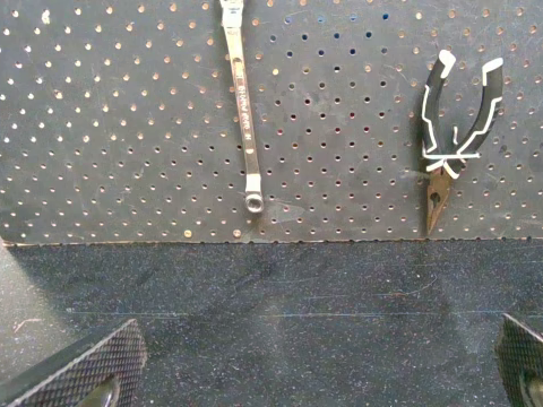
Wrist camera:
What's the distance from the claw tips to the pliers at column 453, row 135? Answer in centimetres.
28.0cm
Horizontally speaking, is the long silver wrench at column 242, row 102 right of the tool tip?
no
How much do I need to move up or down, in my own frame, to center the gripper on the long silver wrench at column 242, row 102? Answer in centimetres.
up 1.4cm
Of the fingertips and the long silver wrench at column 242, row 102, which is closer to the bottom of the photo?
the fingertips
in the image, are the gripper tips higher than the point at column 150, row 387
yes
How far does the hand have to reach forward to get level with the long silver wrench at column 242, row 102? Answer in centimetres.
23.7cm
